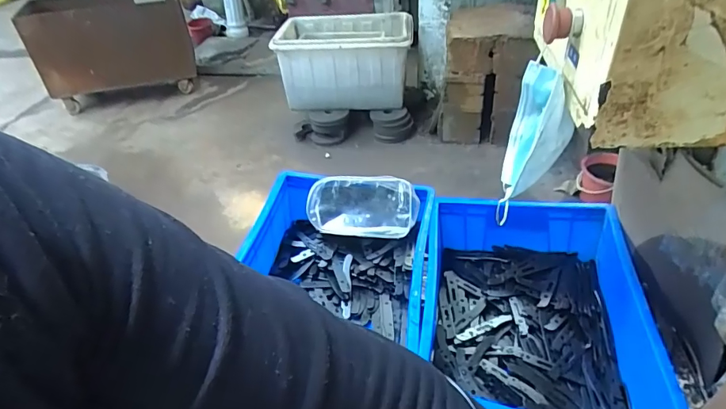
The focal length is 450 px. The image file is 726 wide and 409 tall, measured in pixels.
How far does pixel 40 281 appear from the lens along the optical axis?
0.151 metres

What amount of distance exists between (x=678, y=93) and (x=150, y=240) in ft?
1.422

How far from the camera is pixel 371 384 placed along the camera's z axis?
0.241 metres

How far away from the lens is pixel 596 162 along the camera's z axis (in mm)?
1823

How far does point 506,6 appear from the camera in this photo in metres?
2.189

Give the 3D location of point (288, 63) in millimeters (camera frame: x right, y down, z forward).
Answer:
(-379, -715, 2288)

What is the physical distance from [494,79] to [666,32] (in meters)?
1.772

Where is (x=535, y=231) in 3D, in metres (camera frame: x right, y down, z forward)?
(0.304, 0.047, 0.799)

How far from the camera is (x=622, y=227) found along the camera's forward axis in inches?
28.05

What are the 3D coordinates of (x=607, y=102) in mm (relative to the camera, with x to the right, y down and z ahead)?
(221, -92, 409)

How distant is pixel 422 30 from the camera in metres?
2.376

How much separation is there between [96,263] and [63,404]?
0.049 metres

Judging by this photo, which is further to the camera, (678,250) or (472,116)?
(472,116)

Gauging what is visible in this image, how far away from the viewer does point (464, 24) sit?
2.001m

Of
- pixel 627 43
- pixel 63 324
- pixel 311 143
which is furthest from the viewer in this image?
pixel 311 143

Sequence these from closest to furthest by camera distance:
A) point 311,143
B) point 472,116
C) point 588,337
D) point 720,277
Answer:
point 720,277 < point 588,337 < point 472,116 < point 311,143

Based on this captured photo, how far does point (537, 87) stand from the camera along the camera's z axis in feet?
1.771

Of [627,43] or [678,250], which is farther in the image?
[678,250]

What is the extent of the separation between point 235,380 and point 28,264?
93 millimetres

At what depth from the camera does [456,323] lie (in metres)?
0.712

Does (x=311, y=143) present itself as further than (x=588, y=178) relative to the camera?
Yes

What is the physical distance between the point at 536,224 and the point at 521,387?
0.283 m

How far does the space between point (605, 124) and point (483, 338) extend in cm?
39.2
